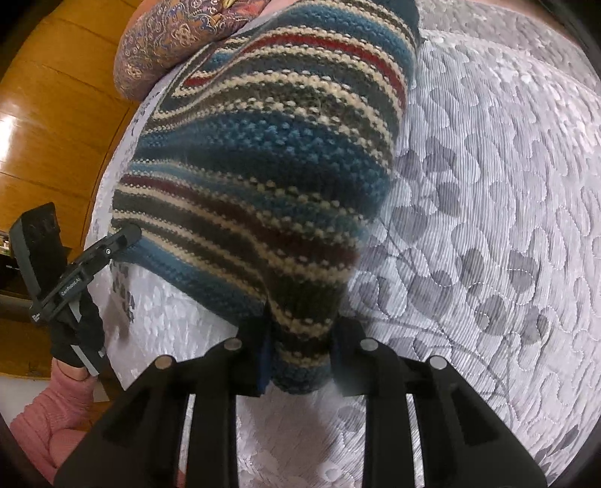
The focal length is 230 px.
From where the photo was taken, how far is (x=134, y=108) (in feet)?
3.809

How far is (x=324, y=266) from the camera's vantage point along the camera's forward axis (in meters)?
0.089

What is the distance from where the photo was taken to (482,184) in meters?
0.109

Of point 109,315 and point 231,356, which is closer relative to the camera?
point 231,356

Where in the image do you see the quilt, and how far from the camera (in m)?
(488, 188), 0.106 m

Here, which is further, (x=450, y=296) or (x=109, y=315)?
(x=109, y=315)

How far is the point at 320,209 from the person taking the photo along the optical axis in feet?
0.274

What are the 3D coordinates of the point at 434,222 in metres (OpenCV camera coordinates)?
(0.079, -0.015, 0.122)

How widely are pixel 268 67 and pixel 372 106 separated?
51 millimetres

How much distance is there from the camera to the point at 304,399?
0.451ft

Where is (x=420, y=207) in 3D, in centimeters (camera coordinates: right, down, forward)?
(7.3, -2.4, 12.8)

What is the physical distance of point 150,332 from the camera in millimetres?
242

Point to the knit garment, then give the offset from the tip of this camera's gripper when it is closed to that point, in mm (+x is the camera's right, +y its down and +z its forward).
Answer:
(263,169), offset (-16, -67, -43)

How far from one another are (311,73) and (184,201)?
11.3 cm

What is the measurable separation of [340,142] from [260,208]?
0.041 metres

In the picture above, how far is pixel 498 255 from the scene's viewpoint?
9.9 cm

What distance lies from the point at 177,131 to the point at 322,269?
0.495 feet

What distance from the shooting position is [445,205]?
0.393 ft

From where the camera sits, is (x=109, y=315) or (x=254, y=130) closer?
(x=254, y=130)
